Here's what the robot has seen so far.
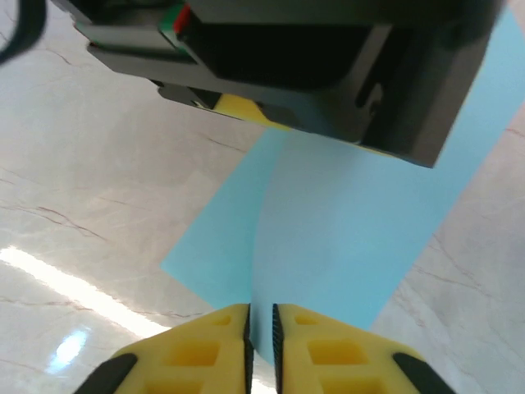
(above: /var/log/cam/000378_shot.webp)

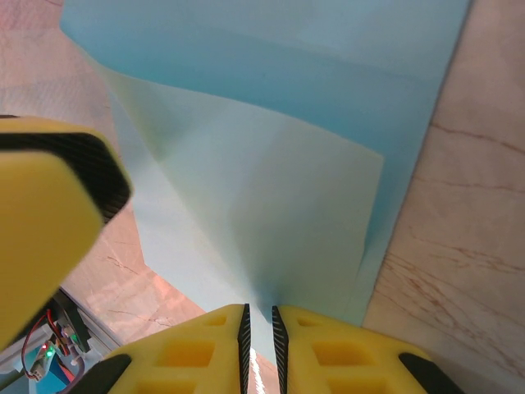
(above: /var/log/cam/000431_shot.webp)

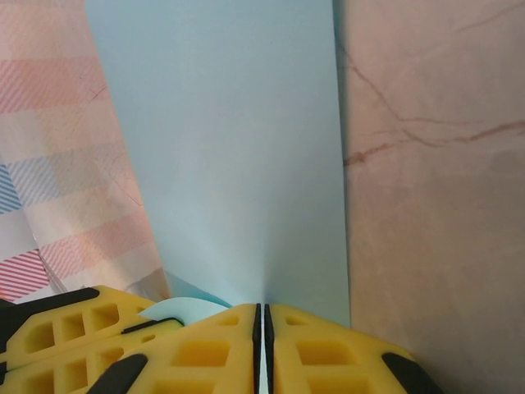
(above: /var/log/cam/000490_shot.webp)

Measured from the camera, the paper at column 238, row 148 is 8.0 cm away.
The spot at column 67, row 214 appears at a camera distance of 28.0 cm.
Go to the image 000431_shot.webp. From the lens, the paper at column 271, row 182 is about 7.3 cm away.
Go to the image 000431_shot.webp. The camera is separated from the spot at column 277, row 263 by 8.4 cm.
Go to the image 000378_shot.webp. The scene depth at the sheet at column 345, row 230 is 15.2 cm.
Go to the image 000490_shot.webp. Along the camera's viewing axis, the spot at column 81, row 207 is 22.9 cm out.
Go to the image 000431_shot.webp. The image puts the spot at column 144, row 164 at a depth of 10.7 cm.
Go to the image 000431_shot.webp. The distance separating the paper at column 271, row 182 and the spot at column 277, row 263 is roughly 2.3 cm.
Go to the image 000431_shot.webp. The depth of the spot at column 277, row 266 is 8.4 cm.
